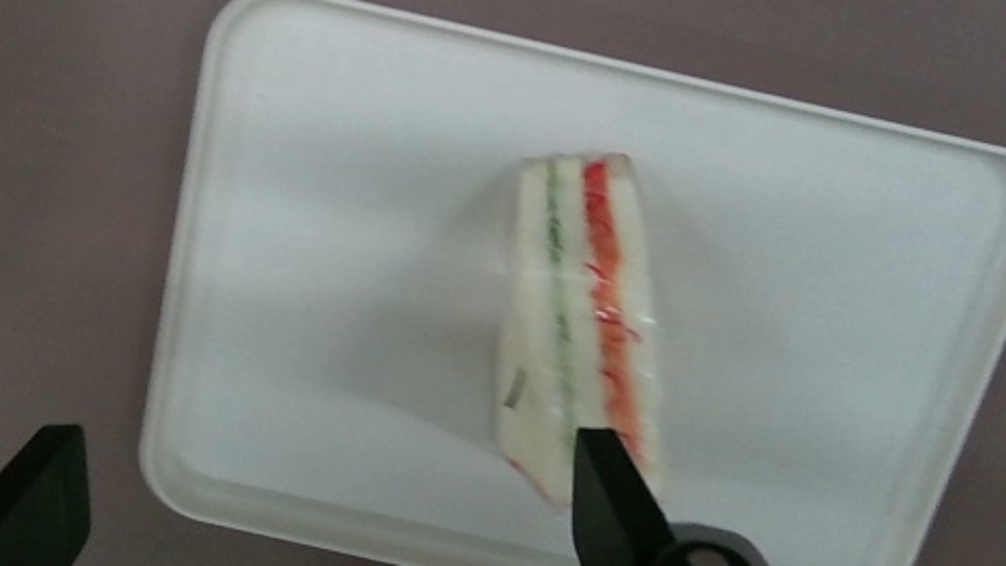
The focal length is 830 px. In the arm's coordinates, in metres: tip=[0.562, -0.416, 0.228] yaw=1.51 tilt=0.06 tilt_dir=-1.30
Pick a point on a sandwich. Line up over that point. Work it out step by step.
Sandwich: at (573, 308)
Going straight down, the gripper lands at: (396, 199)
Offset right in the picture ≈ 0.076 m
Offset up in the picture ≈ -0.039 m
Picture right, in the arm's axes = (cos(yaw), sin(yaw)) = (cos(1.51), sin(1.51)) = (0.061, 0.998)
Picture up, in the arm's axes = (-sin(yaw), cos(yaw)) = (-0.998, 0.061)
Move = offset right * picture right + offset up * picture up = 0.076 * (0.061, 0.998) + (-0.039) * (-0.998, 0.061) = (0.044, 0.073) m
New position = tip + move = (0.562, -0.416) + (0.044, 0.073) = (0.606, -0.343) m
Distance to move = sqrt(0.044^2 + 0.073^2) = 0.085 m
Lined up before moving (within 0.02 m)? 0.085 >= 0.02, so no
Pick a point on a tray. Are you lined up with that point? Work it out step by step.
Tray: at (329, 227)
Going straight down, the gripper lands at: (396, 199)
Offset right in the picture ≈ -0.031 m
Offset up in the picture ≈ -0.014 m
Picture right, in the arm's axes = (cos(yaw), sin(yaw)) = (cos(1.51), sin(1.51)) = (0.061, 0.998)
Picture up, in the arm's axes = (-sin(yaw), cos(yaw)) = (-0.998, 0.061)
Move = offset right * picture right + offset up * picture up = -0.031 * (0.061, 0.998) + (-0.014) * (-0.998, 0.061) = (0.012, -0.032) m
New position = tip + move = (0.562, -0.416) + (0.012, -0.032) = (0.574, -0.448) m
Distance to move = sqrt(0.012^2 + (-0.032)^2) = 0.034 m
Lined up (within 0.02 m)? 0.034 >= 0.02, so no
